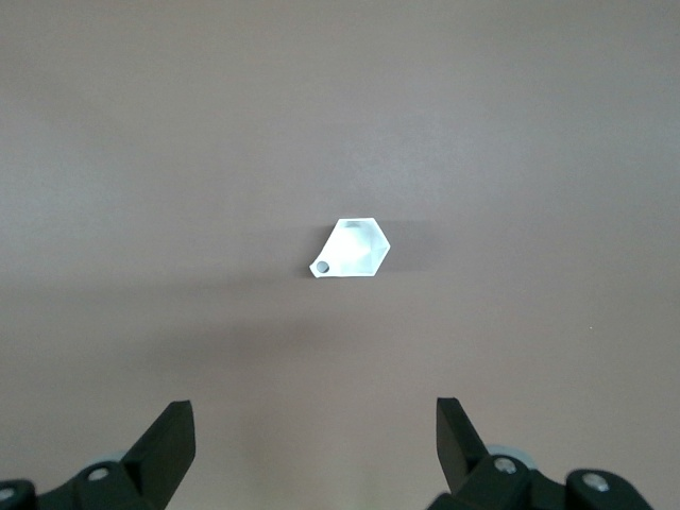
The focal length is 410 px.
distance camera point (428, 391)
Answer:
Approximately 65.8 centimetres.
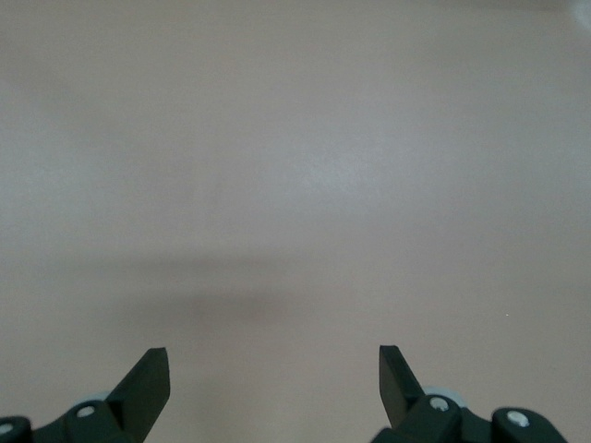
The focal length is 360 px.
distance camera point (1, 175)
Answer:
Approximately 62.2 centimetres.
